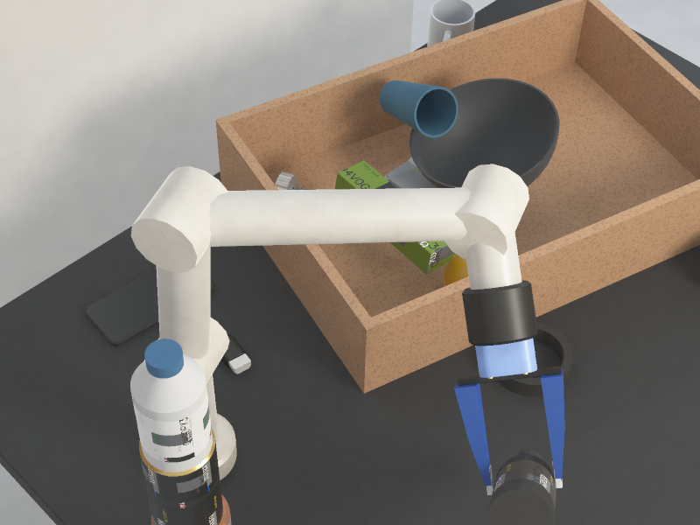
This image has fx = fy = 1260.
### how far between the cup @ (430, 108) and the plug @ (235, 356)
Roughly 43 cm

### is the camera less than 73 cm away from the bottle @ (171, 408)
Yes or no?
No

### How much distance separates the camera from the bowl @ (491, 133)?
Roughly 172 cm

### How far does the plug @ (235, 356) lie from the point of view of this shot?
Roughly 151 cm

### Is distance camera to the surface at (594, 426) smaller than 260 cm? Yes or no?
Yes

